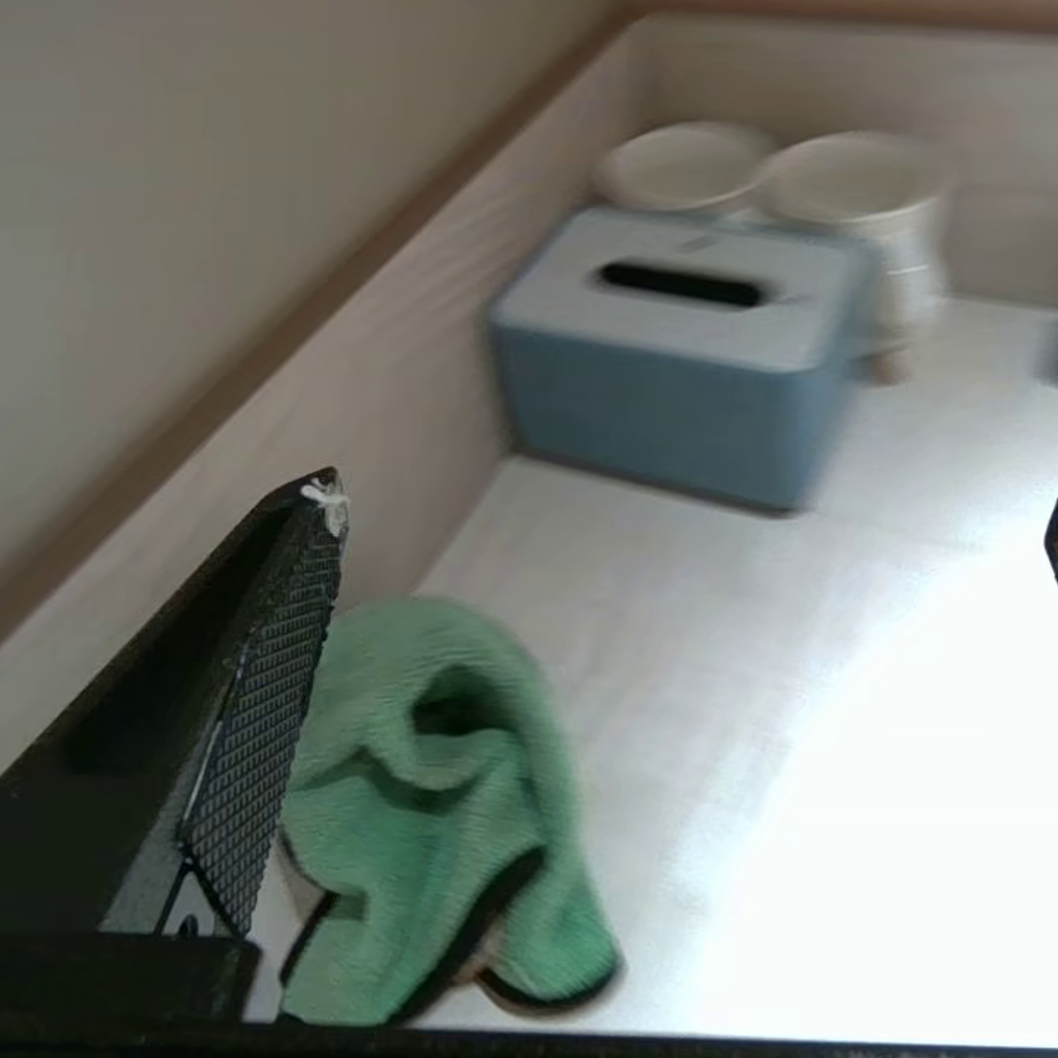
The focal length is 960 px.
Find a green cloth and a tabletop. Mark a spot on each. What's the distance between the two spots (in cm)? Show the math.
Green cloth: at (434, 794), depth: about 33.8 cm
Tabletop: at (919, 707), depth: about 39.3 cm
Difference across the image: about 19.1 cm
Depth difference = 39.3 - 33.8 = 5.5 cm
Straight-line distance = sqrt(difference across the image^2 + depth difference^2) = sqrt(19.1^2 + 5.5^2) = 19.9 cm
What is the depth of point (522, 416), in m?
0.492
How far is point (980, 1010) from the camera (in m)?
0.315
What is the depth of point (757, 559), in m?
0.455
